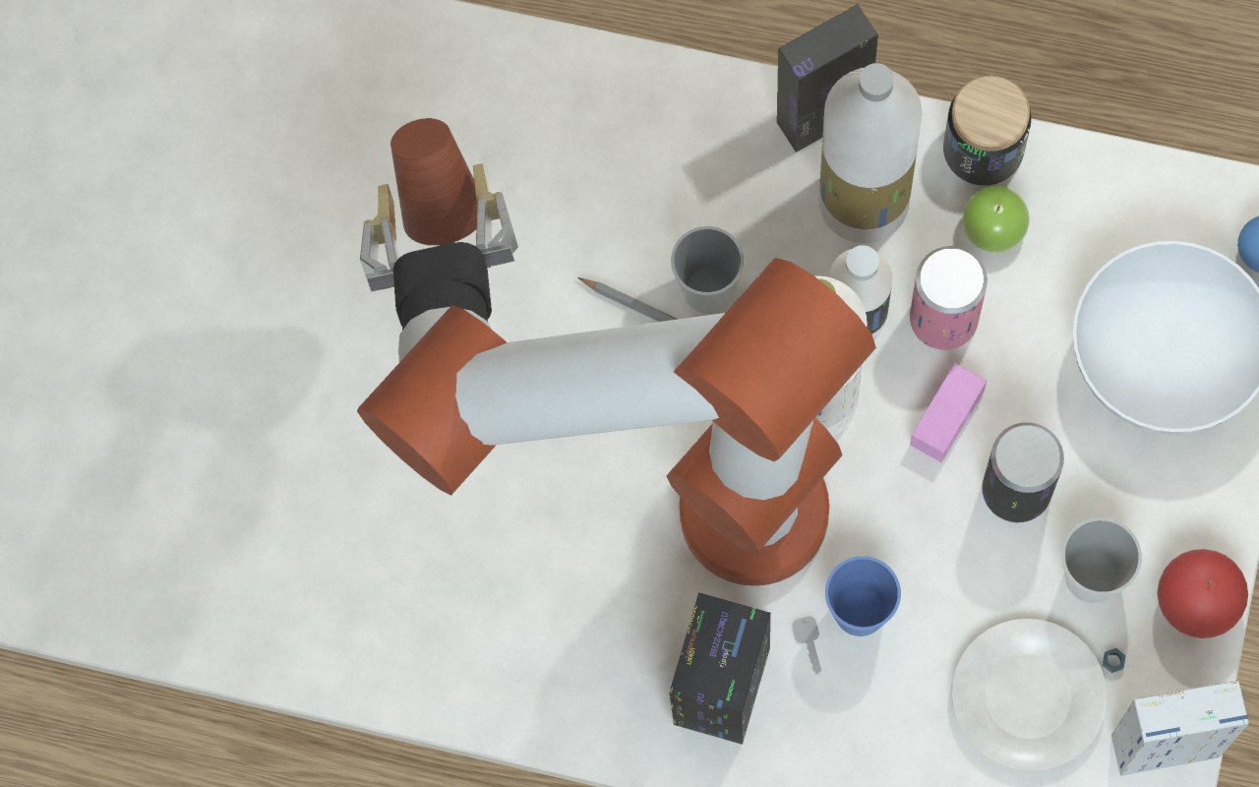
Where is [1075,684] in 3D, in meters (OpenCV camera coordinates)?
(0.413, 0.269, 2.832)

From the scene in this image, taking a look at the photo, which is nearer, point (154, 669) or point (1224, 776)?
point (154, 669)

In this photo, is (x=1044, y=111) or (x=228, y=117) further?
(x=1044, y=111)

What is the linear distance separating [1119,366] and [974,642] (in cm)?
30.7

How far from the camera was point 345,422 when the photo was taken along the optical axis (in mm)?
2938

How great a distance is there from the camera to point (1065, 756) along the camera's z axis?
2.806 meters

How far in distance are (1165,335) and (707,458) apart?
518mm

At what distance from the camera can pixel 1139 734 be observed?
265.9 cm

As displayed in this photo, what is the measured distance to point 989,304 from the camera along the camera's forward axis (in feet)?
9.667

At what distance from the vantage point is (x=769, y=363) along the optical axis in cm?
231.7

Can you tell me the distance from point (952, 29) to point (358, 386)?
129.0 cm

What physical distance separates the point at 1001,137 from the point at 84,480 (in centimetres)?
93.3

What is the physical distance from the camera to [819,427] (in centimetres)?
268.8

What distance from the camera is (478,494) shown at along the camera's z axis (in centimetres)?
291.3

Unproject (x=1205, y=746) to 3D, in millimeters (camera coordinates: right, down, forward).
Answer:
(513, 314, 2727)

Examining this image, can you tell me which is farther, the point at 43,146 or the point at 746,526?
the point at 43,146

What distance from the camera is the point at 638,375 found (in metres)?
2.391
